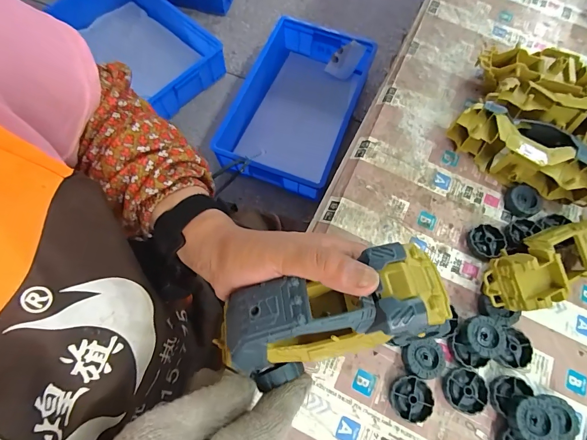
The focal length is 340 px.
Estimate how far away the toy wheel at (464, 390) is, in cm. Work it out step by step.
Opposite edges: (465, 367), (465, 413)
Actual size ≈ 4.4 cm
Size in pixels = 413 − 367 = 46 px
Depth = focal length × actual size / size in pixels = 340 × 4.4 / 46 = 32.5 cm
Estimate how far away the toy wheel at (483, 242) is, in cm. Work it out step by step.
Opposite edges: (466, 242), (506, 242)
Actual size ≈ 4.6 cm
Size in pixels = 506 − 466 = 40 px
Depth = focal length × actual size / size in pixels = 340 × 4.6 / 40 = 39.1 cm
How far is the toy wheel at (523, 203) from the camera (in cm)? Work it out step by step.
Opposite edges: (503, 200), (542, 200)
Actual size ≈ 4.7 cm
Size in pixels = 542 − 503 = 39 px
Depth = focal length × actual size / size in pixels = 340 × 4.7 / 39 = 41.0 cm
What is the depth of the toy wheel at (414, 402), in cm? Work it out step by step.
Opposite edges: (411, 375), (411, 422)
Actual size ≈ 4.5 cm
Size in pixels = 422 − 375 = 47 px
Depth = focal length × actual size / size in pixels = 340 × 4.5 / 47 = 32.6 cm
